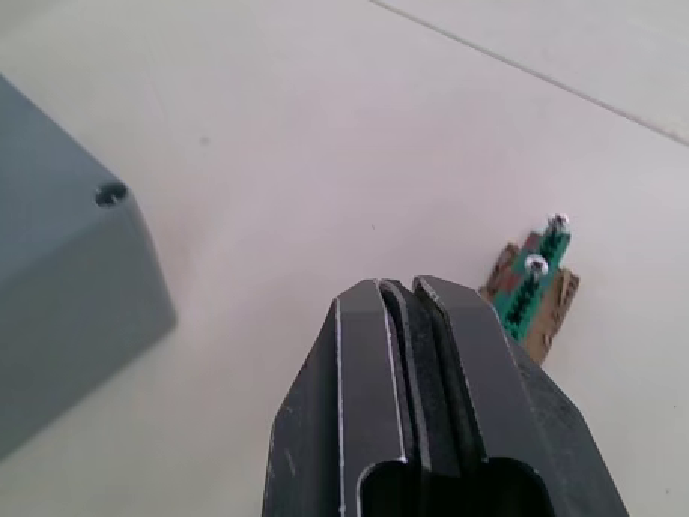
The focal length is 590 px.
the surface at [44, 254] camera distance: 126 mm
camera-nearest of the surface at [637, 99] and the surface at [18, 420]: the surface at [18, 420]
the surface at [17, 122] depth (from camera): 151 mm
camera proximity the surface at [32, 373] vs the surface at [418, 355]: the surface at [418, 355]
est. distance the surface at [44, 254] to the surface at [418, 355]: 93 mm
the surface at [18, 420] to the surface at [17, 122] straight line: 74 mm
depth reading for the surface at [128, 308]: 152 mm
